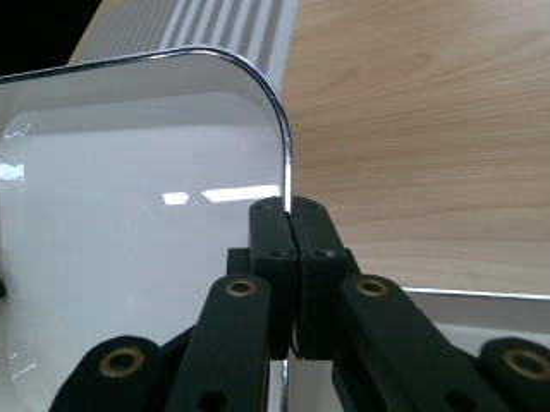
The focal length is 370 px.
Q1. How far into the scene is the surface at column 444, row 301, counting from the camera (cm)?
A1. It's roughly 15.6 cm from the lens.

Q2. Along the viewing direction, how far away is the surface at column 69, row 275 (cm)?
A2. Depth: 15.6 cm.

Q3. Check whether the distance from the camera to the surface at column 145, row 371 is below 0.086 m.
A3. yes

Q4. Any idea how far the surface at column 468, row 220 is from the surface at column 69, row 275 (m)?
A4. I'd say 0.175 m.

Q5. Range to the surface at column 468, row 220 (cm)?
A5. Somewhere near 16.7 cm.

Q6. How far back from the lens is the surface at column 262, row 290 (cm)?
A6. Depth: 6.7 cm.

